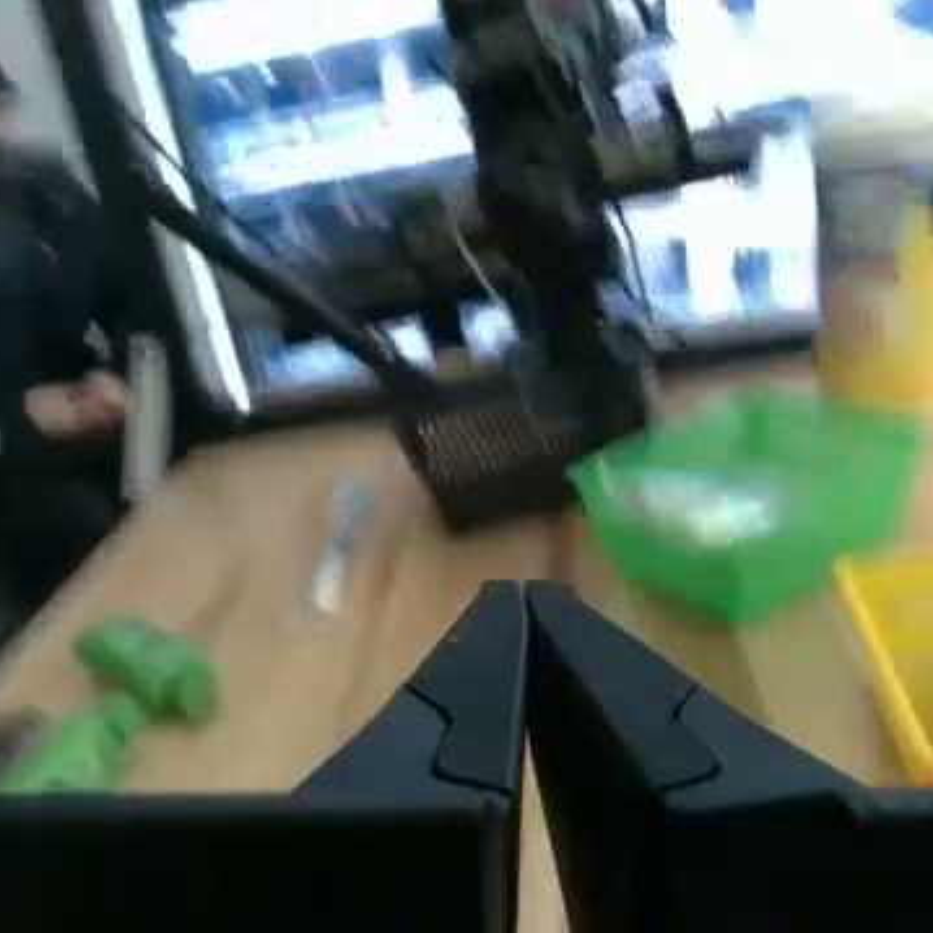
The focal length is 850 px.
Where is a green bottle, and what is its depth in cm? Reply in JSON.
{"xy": [139, 658], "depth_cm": 41.5}
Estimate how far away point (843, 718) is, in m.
0.328
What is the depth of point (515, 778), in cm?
6.1
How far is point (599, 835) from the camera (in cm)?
7.2
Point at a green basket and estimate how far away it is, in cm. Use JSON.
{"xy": [739, 440], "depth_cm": 50.3}
